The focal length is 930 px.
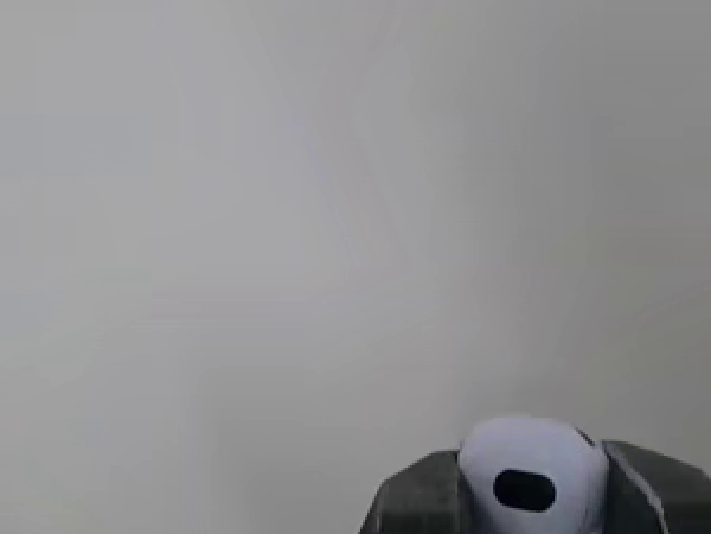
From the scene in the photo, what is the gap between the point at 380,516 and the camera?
0.256ft

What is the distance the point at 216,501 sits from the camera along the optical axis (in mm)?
135

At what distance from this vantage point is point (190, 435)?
135 mm

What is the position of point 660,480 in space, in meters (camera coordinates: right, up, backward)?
(0.028, -0.019, -0.081)

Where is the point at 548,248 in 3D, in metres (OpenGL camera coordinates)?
(0.025, 0.002, -0.122)

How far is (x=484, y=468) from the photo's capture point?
3.62 inches

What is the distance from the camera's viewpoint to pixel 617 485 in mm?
89

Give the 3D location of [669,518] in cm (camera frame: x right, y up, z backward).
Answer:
(2.6, -2.1, -7.4)

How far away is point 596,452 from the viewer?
0.303 ft

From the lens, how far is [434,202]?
0.408 feet

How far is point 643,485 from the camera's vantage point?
0.265 feet

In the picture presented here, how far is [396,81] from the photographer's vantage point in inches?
4.88
